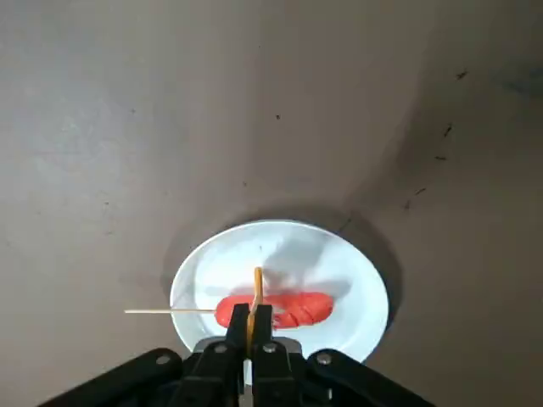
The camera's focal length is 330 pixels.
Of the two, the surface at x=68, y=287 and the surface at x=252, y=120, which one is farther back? the surface at x=68, y=287
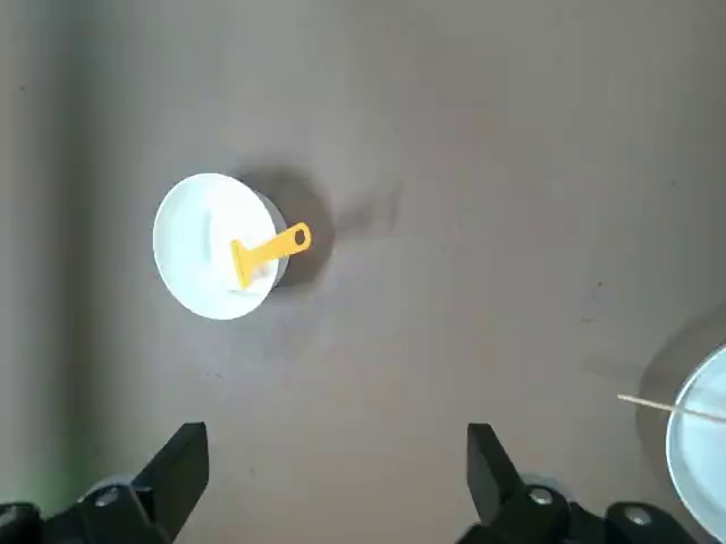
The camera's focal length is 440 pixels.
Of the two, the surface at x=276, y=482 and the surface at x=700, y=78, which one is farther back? the surface at x=276, y=482
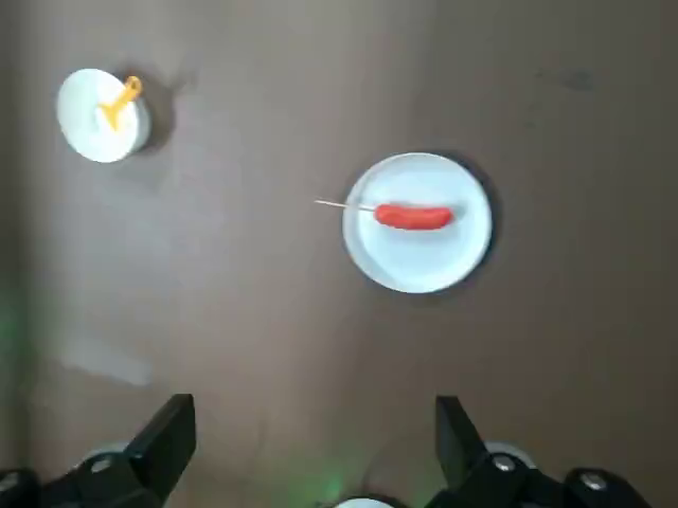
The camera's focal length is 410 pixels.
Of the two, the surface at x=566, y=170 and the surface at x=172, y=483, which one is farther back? the surface at x=566, y=170
